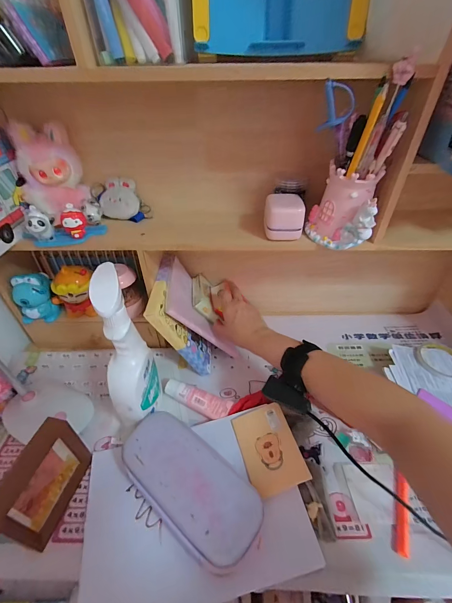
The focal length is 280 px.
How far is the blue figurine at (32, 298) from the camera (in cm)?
55.9
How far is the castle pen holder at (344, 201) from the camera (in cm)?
42.6
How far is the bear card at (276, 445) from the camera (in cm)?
43.4
